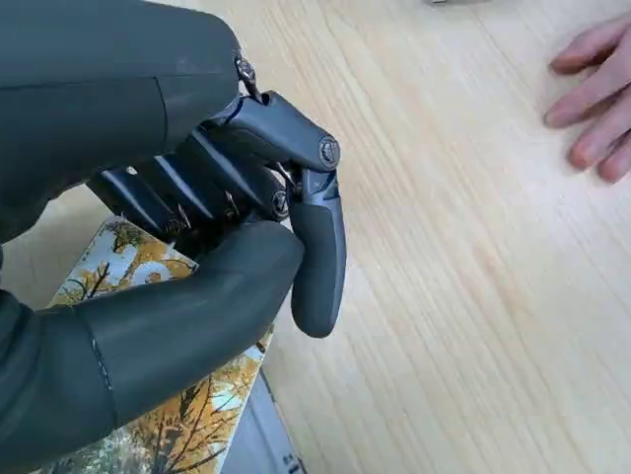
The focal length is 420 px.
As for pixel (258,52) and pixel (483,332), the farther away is pixel (258,52).
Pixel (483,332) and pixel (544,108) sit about 167 millimetres from each other.
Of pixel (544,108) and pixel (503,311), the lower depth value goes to pixel (503,311).
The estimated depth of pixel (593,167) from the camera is 256 millimetres.
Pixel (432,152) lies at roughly 235 millimetres from the camera.
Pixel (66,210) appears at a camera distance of 178 millimetres.
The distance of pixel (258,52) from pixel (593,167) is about 208 millimetres.
